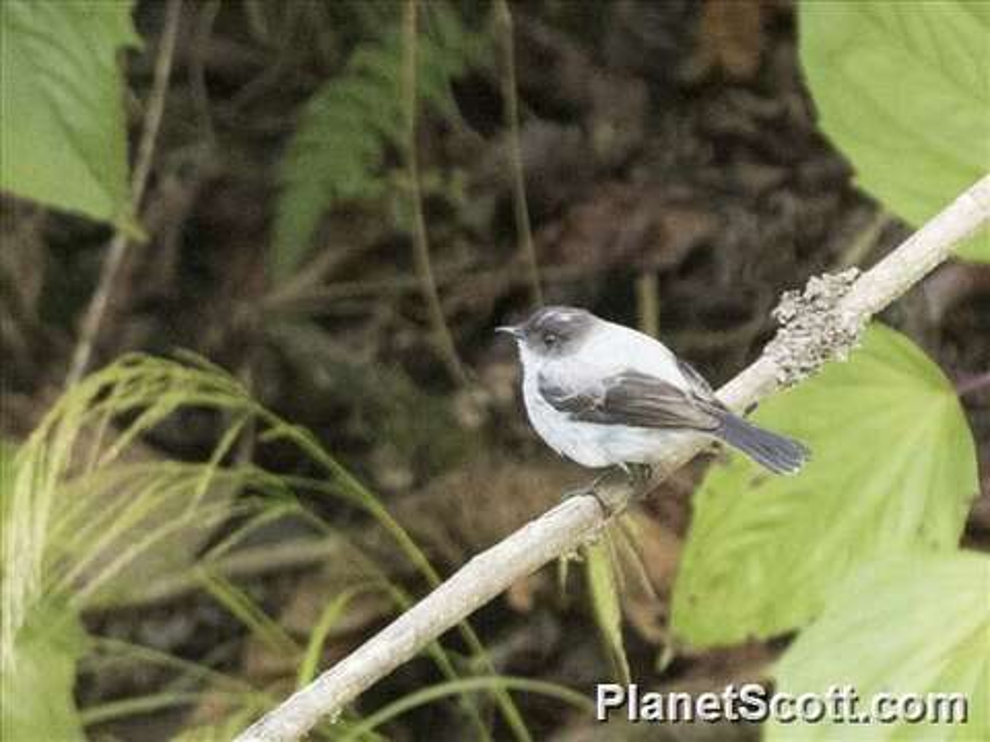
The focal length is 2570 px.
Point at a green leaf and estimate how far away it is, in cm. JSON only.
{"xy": [832, 499], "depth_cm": 89.5}
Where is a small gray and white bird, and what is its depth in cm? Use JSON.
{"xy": [623, 394], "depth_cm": 76.4}
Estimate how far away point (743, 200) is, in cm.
119.8
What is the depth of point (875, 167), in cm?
91.4
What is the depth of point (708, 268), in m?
1.16
